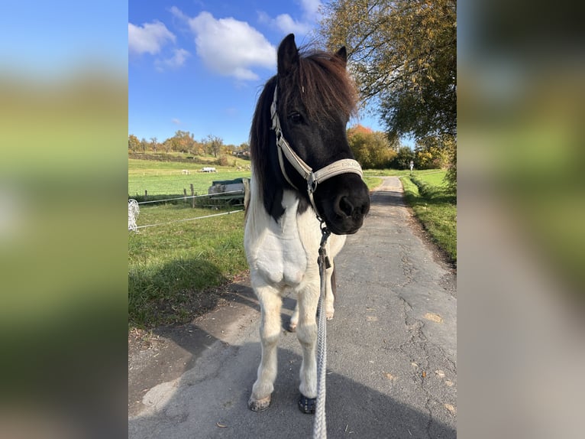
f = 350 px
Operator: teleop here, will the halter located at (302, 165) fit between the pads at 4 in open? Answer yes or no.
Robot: No
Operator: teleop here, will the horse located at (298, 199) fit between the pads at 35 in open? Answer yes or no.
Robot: Yes
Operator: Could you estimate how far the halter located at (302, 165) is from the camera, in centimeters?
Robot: 121.9 cm
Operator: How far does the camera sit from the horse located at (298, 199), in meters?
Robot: 1.465 m
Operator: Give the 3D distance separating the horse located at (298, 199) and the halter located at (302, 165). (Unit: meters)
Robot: 0.266 m
